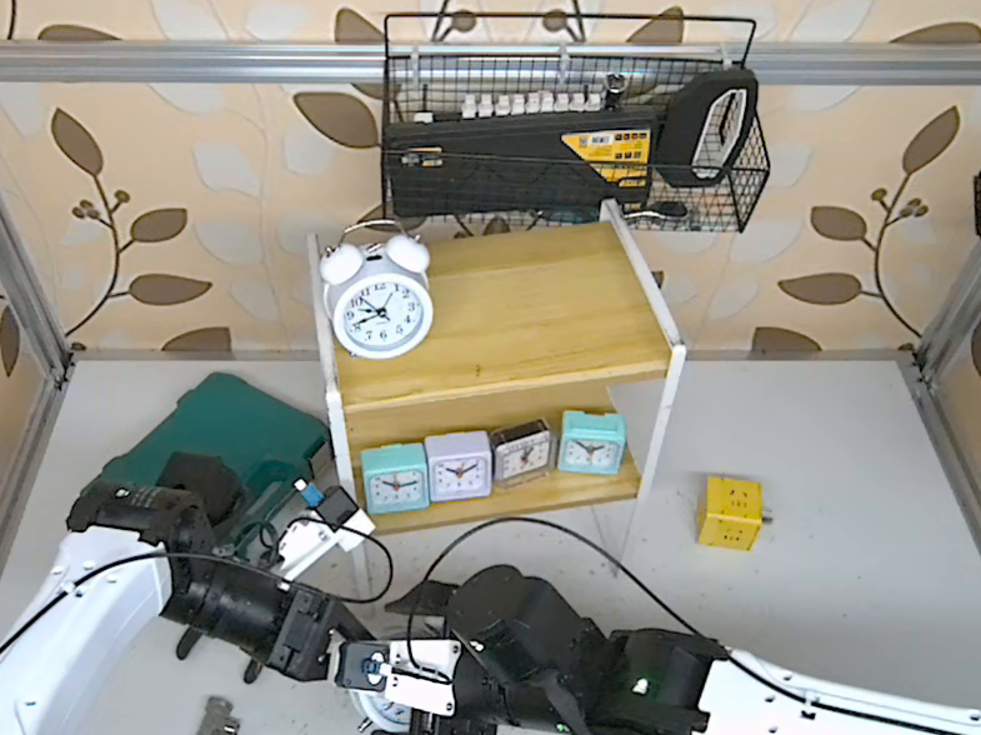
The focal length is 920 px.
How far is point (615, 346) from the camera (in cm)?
77.5
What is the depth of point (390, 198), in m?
0.863
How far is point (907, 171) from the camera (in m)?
1.051
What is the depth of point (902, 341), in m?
1.254
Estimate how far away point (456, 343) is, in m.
0.772
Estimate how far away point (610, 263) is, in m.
0.841
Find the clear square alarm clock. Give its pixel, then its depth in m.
(520, 454), 0.875 m
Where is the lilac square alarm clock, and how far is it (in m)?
(460, 464), 0.861 m
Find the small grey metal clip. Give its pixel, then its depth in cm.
(218, 720), 89.9 cm
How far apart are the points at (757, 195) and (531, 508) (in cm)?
36.3
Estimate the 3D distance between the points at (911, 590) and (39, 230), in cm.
109.4
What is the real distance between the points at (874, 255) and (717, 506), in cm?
40.1
